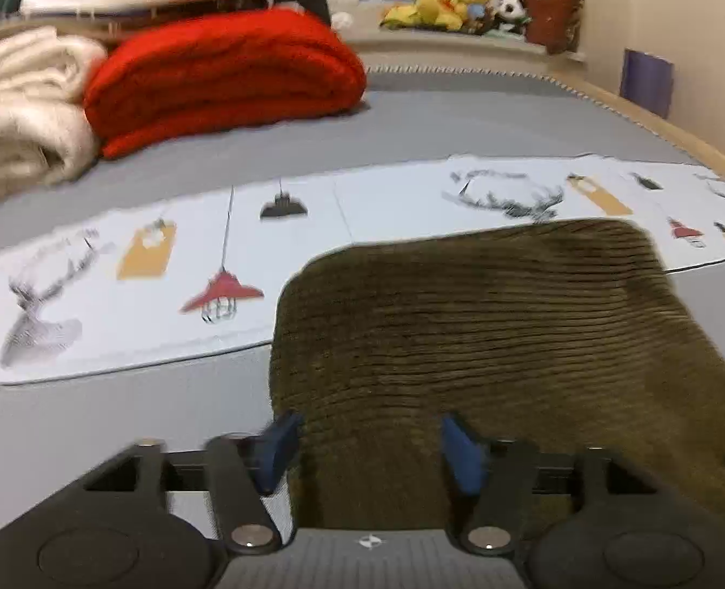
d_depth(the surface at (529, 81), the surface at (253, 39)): 0.560 m
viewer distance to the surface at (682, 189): 0.565 m
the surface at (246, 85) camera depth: 0.689 m
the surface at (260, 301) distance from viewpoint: 0.344 m
